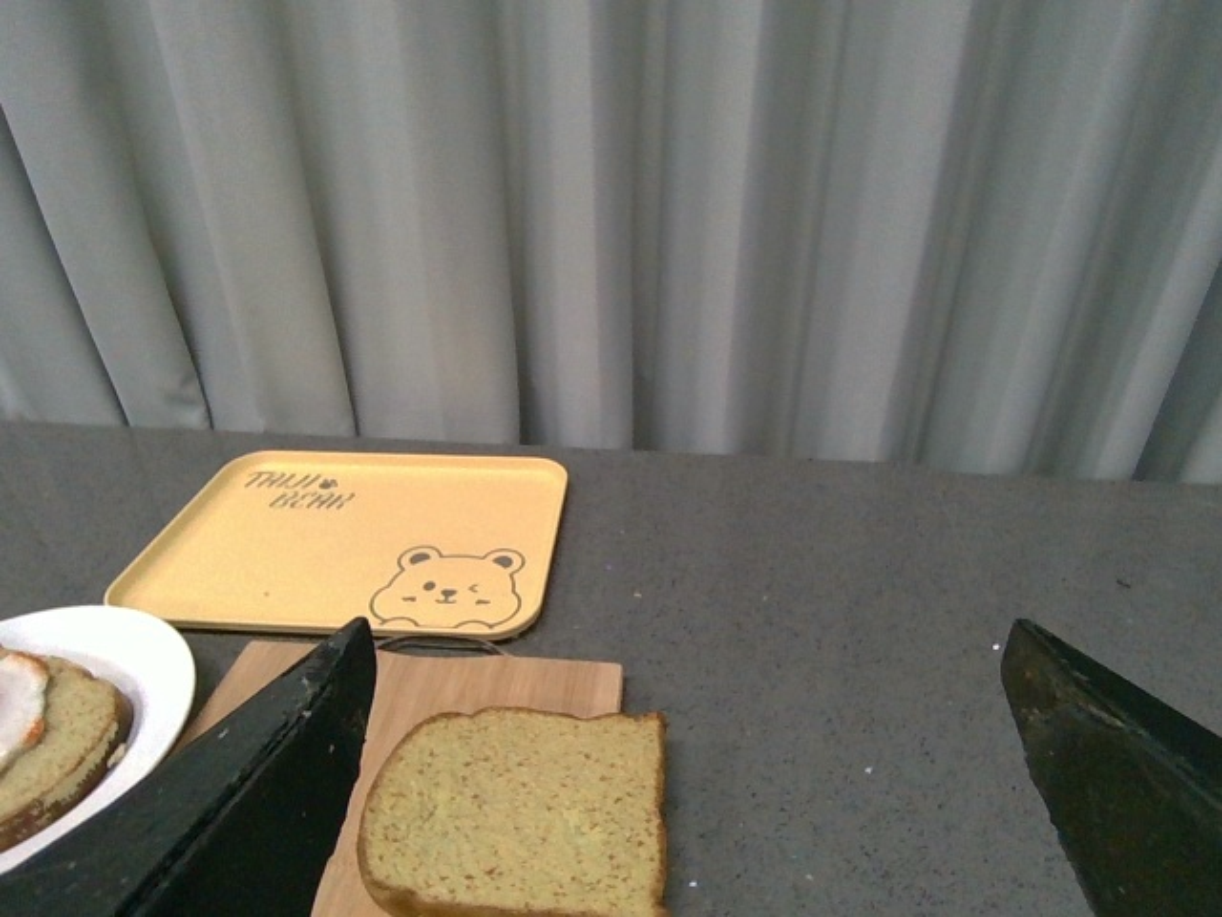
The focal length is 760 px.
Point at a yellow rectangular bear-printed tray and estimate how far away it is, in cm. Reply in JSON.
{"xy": [289, 545], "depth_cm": 59.8}
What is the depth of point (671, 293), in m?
0.693
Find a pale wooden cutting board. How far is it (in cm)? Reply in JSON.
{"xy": [501, 681], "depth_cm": 46.0}
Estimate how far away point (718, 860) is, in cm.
37.4
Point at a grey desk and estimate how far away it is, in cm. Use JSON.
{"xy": [841, 595], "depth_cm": 54.8}
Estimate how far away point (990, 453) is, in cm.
71.2
